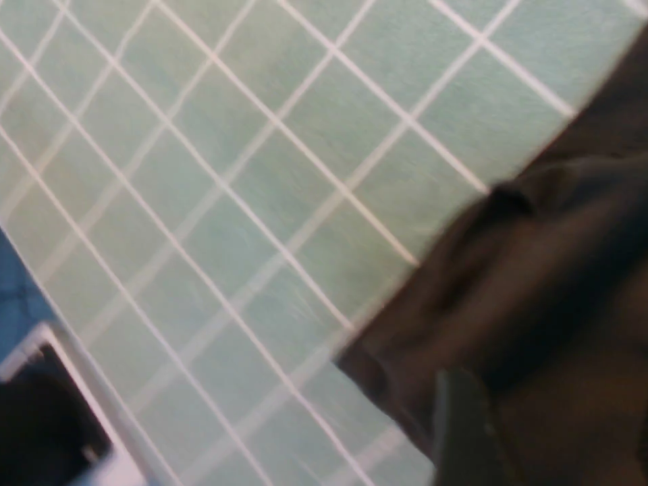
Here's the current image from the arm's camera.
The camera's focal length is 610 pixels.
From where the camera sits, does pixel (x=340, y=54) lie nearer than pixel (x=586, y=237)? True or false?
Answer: false
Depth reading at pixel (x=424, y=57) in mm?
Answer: 236 mm
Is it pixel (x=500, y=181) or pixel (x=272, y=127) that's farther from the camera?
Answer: pixel (x=272, y=127)
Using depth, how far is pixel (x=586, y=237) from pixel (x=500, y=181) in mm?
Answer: 36 mm
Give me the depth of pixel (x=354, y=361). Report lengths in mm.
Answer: 242 mm
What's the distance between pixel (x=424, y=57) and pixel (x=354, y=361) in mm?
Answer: 122 mm
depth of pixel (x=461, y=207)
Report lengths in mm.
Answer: 230 mm
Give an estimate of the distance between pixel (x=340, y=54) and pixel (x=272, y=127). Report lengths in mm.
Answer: 43 mm
